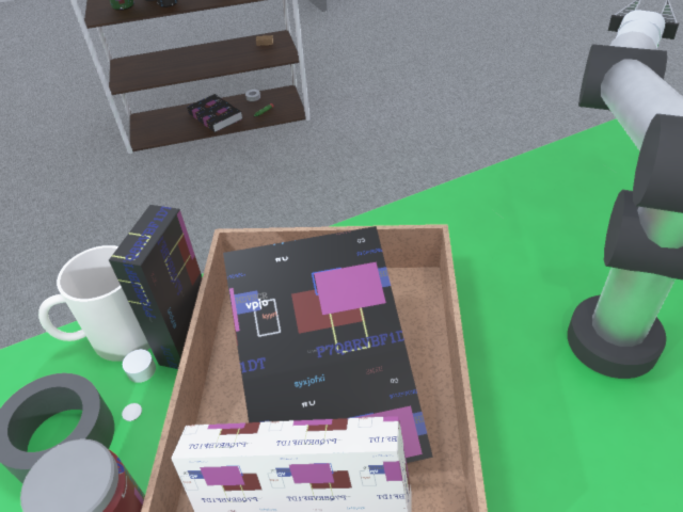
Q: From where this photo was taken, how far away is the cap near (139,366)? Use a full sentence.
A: The camera depth at the cap near (139,366) is 0.699 m.
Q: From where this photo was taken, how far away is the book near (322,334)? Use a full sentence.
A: The camera depth at the book near (322,334) is 0.618 m.
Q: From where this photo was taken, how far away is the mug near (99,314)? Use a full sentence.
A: The camera depth at the mug near (99,314) is 0.667 m.
